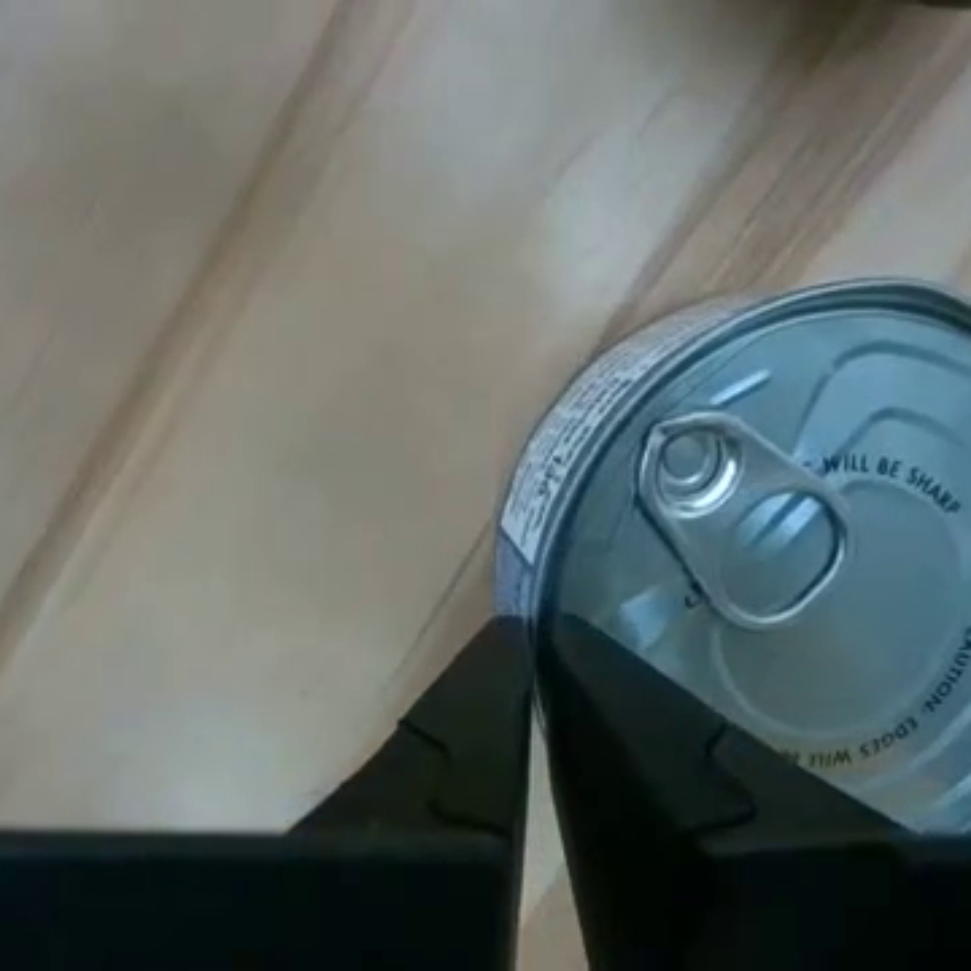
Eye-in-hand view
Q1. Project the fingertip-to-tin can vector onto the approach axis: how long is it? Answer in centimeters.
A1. about 1.1cm

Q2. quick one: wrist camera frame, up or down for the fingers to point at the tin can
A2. up

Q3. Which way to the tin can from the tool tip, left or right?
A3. right

